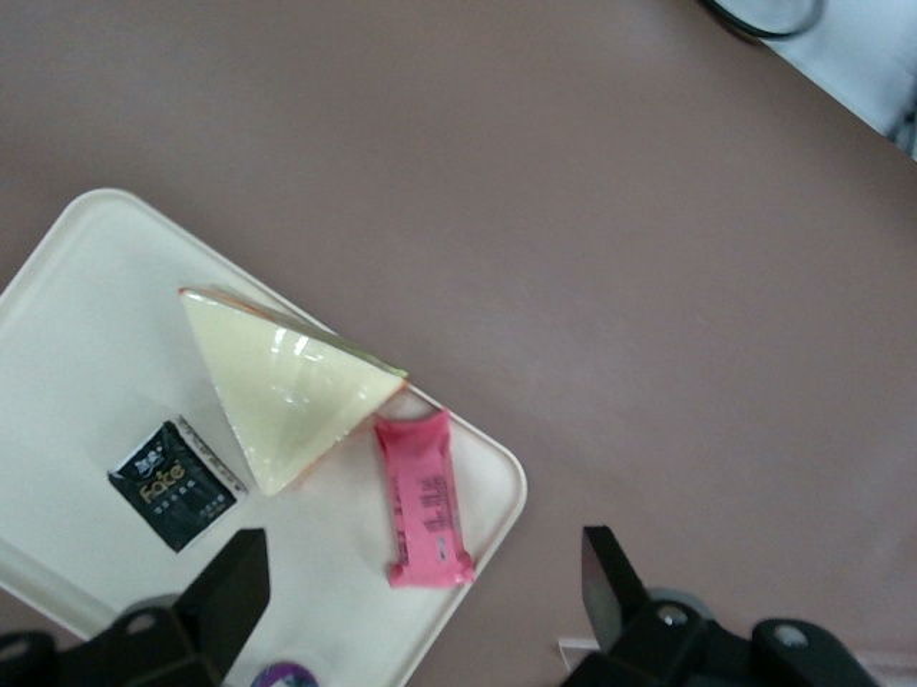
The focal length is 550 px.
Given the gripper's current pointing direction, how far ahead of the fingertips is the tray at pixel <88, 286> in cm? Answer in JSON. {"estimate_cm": 24.4}
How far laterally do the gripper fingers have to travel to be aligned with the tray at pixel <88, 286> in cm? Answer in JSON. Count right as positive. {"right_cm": -26.0}
